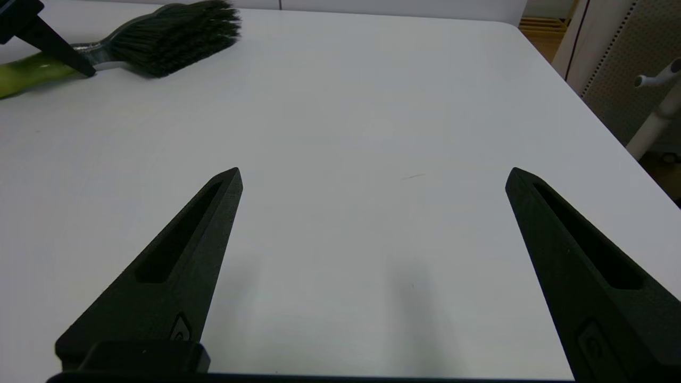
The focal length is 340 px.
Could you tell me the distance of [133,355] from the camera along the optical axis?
0.06 metres

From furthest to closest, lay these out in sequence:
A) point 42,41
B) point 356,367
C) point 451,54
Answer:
point 451,54, point 42,41, point 356,367

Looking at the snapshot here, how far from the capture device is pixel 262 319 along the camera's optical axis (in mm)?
190

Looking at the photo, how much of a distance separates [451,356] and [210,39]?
433 mm

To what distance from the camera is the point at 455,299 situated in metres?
0.20

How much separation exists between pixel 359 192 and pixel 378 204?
0.02m

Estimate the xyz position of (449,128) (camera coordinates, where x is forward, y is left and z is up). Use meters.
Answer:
(0.327, -0.104, 0.062)

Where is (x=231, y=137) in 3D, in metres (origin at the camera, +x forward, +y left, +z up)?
(0.311, 0.100, 0.051)

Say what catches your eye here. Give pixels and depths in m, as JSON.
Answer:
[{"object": "brush", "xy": [176, 34], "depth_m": 0.389}]

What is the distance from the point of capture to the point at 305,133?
1.047ft

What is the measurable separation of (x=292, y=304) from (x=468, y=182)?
0.17m

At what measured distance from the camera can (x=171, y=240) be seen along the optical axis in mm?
94

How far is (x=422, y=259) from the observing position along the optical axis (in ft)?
0.72

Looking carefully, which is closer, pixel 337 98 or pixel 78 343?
pixel 78 343

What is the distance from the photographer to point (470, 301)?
0.651ft

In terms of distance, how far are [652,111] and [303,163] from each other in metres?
1.23

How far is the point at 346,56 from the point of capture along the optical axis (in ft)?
1.47

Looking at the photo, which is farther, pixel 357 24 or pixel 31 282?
pixel 357 24
